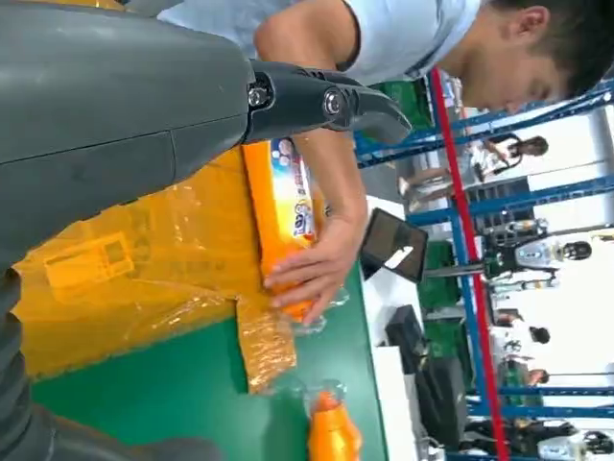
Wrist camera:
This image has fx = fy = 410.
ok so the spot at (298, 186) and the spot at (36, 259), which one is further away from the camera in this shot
the spot at (298, 186)

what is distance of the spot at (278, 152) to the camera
50.2 cm

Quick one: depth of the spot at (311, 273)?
49.5 cm

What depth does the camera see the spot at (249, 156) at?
50.1 cm

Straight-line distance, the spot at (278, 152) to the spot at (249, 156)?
3.5 cm

